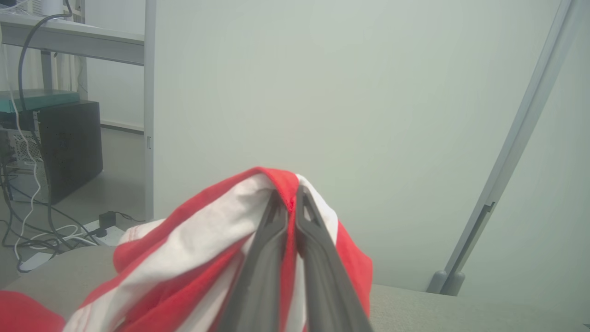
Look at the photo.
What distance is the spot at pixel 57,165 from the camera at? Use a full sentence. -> From the viewpoint of this photo, the spot at pixel 57,165 is 102.5 cm away.
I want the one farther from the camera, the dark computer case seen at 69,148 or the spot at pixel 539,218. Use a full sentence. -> Measured from the camera, the farther of the dark computer case seen at 69,148 and the spot at pixel 539,218 is the dark computer case seen at 69,148.
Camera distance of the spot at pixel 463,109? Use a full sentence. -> In camera coordinates, the spot at pixel 463,109 has a depth of 56.3 cm.
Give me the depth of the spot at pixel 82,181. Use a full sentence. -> In camera coordinates, the spot at pixel 82,181 has a depth of 127.1 cm.
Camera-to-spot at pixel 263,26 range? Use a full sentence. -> From where the picture was taken, the spot at pixel 263,26 is about 51.1 cm away.
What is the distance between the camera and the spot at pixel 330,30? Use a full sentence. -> Relative to the camera, the spot at pixel 330,30 sits at a depth of 51.1 cm.
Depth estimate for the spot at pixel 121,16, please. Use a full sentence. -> Looking through the camera, the spot at pixel 121,16 is about 222.9 cm away.
